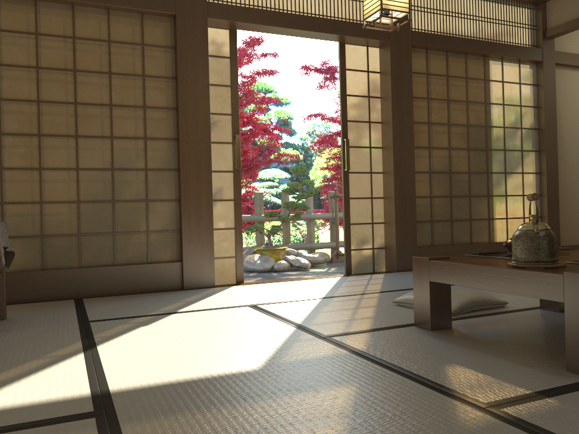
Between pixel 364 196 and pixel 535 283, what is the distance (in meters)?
3.25

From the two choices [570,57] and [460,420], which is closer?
[460,420]

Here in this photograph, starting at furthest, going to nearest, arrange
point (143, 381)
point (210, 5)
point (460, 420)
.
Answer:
point (210, 5) > point (143, 381) > point (460, 420)

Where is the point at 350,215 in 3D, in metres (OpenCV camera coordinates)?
(0.59, -0.01, 5.10)

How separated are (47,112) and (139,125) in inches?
26.1

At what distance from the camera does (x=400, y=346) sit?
7.37 ft

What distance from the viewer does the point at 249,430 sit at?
142 cm

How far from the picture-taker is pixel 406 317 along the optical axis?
2859 millimetres

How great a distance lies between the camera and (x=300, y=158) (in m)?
11.5

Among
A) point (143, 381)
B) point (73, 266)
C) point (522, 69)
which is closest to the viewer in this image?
point (143, 381)

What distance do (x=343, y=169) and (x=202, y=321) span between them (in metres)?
2.58

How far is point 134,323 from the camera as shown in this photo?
2.94m

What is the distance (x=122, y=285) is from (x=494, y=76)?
4380 mm

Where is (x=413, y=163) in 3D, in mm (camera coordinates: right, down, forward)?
(1213, -528, 5153)

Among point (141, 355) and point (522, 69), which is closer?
point (141, 355)

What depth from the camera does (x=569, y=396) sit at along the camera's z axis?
160cm

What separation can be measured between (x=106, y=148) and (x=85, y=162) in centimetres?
19

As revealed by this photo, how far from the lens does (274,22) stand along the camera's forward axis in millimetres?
4585

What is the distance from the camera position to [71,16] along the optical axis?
13.2ft

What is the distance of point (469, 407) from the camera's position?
1534mm

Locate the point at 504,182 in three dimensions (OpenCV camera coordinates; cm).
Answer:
(236, -38, 575)

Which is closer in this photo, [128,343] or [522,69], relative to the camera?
[128,343]

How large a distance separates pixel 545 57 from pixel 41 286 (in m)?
5.59
